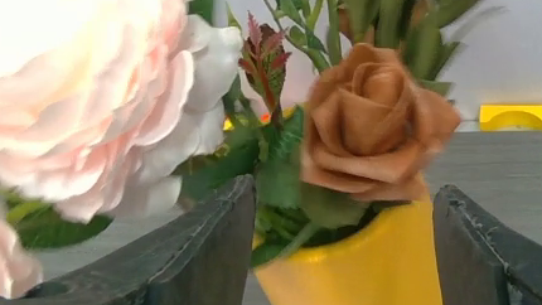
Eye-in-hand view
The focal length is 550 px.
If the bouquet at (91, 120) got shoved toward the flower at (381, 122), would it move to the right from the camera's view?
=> yes
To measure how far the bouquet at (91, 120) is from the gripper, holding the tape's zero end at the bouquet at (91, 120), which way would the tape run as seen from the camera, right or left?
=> right
